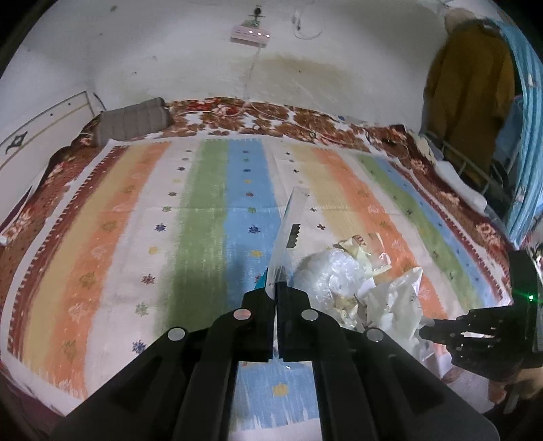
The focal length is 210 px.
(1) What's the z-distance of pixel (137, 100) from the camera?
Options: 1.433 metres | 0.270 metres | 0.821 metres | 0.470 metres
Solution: 0.821 metres
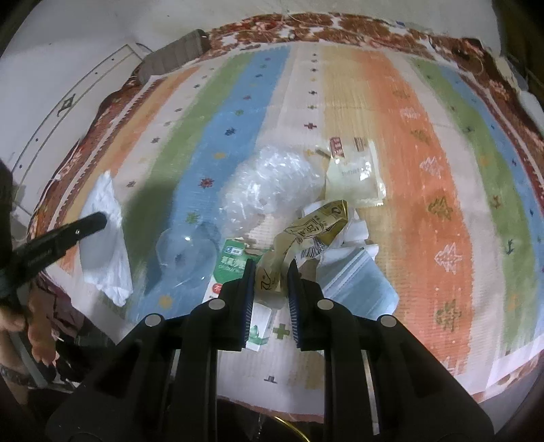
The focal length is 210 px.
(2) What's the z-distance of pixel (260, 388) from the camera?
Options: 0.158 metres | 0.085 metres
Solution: 0.158 metres
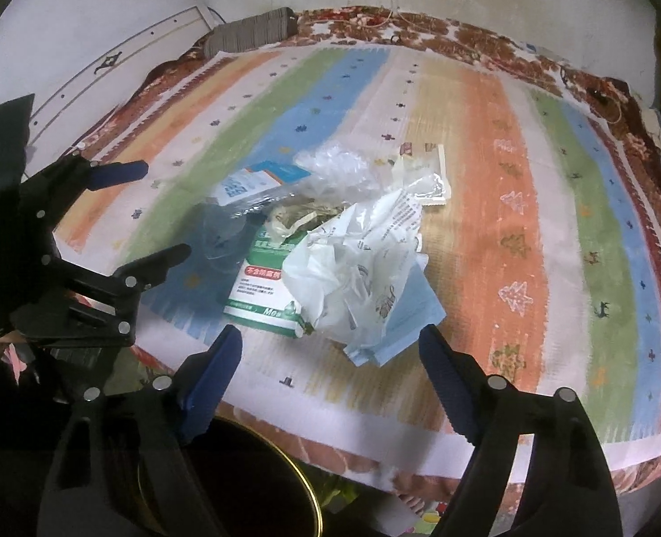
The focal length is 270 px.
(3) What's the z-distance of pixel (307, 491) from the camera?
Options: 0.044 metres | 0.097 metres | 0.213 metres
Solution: 0.213 metres
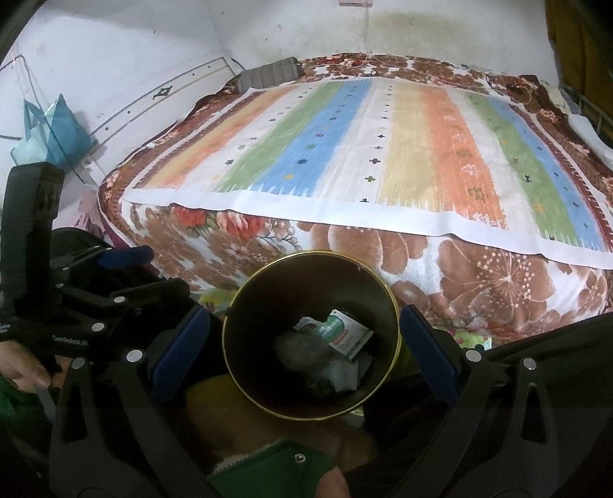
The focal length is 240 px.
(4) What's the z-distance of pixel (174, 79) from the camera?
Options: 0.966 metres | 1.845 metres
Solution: 0.966 metres
